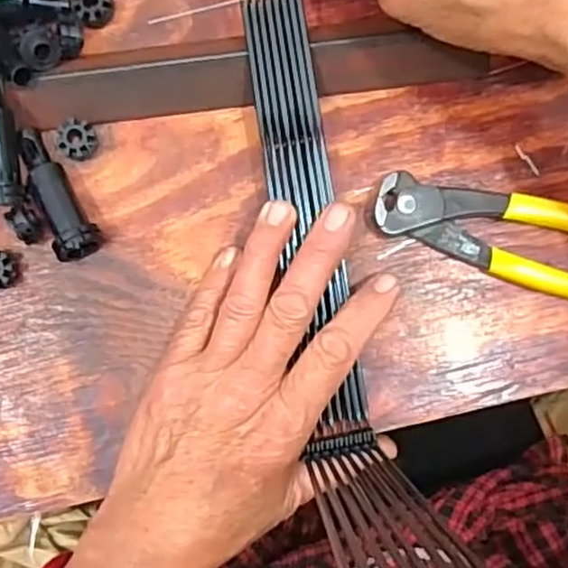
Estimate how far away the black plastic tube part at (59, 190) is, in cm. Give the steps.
Opposite edges: (22, 130), (85, 257)
True size ~ 6.8 cm
Apparent size = sqrt((85 - 22)**2 + (257 - 130)**2) = 142 px
Focal length ~ 660 px
Distance = focal length * true size / apparent size = 660 * 6.8 / 142 = 31.6 cm
